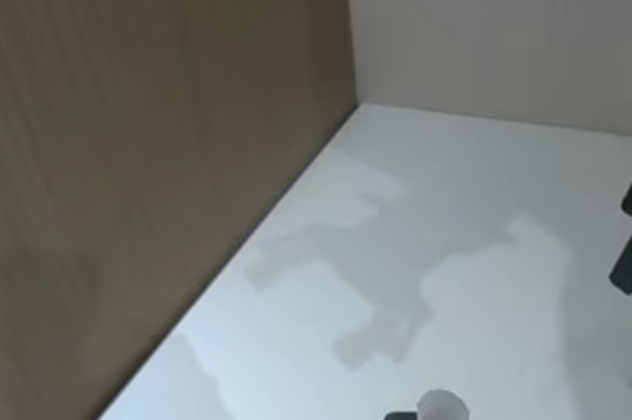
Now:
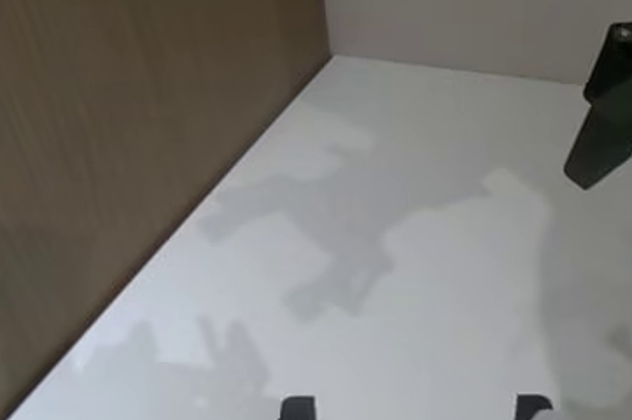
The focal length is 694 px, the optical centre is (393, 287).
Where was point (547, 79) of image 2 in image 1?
[568, 130]
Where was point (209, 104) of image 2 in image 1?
[254, 155]
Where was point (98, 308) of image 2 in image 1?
[153, 348]
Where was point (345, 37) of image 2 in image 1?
[373, 85]
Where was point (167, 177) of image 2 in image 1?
[216, 224]
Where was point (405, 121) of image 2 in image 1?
[434, 170]
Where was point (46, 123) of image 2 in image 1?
[118, 180]
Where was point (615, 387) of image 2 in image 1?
out of view
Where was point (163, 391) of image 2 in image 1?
out of view
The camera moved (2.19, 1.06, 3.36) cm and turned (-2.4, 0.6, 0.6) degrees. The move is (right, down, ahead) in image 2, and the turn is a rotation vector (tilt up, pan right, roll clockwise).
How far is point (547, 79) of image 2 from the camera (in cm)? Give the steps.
In image 1: (568, 130)
Lens distortion: small
Corrected for the turn = (568, 130) rotated by (2.4, -0.6, -0.6) degrees = (560, 98)
Shift in y = 98 - 79 = 19 px
Pixels from centre = 98 - 287 = -189 px
Depth = (focal length × move down - pixels from centre × move ahead) / shift = (694 × 1.06 - (-189) × 3.36) / 19 = (735.64 - (-635.04)) / 19 = 1370.68 / 19 = 72.1 cm
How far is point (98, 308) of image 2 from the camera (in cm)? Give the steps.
In image 1: (153, 348)
Lens distortion: small
Corrected for the turn = (153, 348) rotated by (2.4, -0.6, -0.6) degrees = (146, 322)
Shift in x = 146 - 98 = 48 px
Pixels from centre = 146 - 393 = -247 px
Depth = (focal length × move right - pixels from centre × move ahead) / shift = (694 × 2.19 - (-247) × 3.36) / 48 = (1519.86 - (-829.92)) / 48 = 2349.78 / 48 = 49.0 cm
